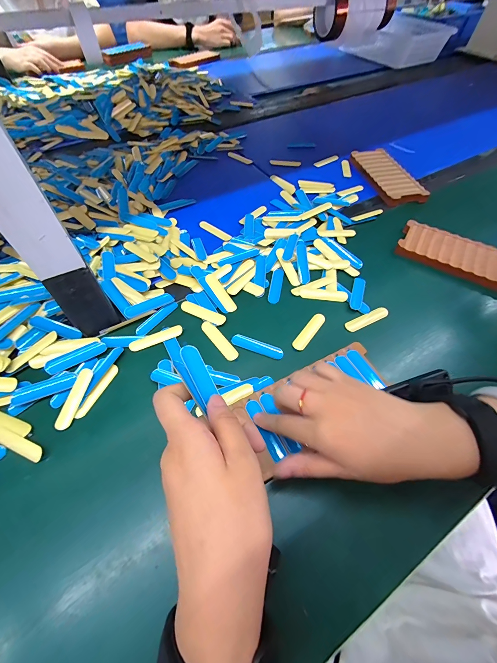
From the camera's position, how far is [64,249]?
0.25 meters

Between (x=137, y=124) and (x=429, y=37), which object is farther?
(x=429, y=37)

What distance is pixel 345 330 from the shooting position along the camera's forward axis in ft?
1.14

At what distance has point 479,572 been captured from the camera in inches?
13.36

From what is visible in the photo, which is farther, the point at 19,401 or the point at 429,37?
the point at 429,37

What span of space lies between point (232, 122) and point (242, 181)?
0.32 meters

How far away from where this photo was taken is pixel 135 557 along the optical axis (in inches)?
8.93

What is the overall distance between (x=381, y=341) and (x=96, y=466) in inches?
13.10

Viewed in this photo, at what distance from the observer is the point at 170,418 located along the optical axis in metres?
0.17

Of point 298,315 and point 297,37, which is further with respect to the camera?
point 297,37

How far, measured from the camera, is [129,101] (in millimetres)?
678

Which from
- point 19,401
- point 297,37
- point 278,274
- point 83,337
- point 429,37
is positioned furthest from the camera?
point 297,37

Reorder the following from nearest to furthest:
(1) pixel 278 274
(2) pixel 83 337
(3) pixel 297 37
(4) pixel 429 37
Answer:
(2) pixel 83 337, (1) pixel 278 274, (4) pixel 429 37, (3) pixel 297 37

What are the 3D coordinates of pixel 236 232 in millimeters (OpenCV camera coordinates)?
(-19, -155, 444)

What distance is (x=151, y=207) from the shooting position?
47.0 cm

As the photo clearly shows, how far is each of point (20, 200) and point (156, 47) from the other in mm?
1380

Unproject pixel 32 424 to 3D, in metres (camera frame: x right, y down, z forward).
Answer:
(-0.215, 0.093, 0.281)

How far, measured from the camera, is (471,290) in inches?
15.95

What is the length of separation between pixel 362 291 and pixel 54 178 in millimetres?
583

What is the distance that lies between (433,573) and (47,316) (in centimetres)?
56.5

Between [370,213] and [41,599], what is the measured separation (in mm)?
610

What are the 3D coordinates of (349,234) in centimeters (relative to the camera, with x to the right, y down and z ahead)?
(16.1, -15.5, 45.1)

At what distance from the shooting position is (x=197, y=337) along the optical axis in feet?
1.11
